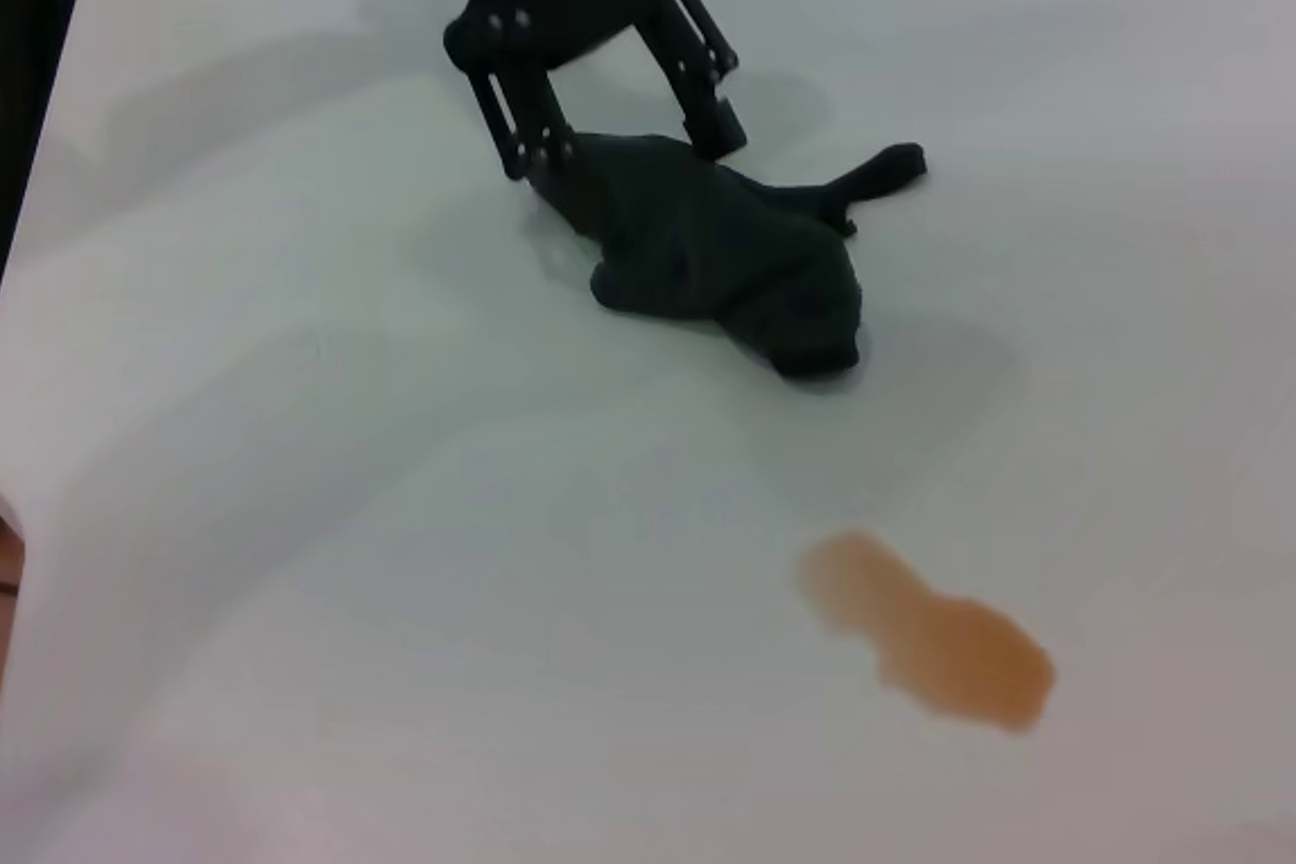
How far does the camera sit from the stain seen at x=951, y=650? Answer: 13.2 inches.
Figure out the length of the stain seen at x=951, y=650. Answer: 2.6 inches.
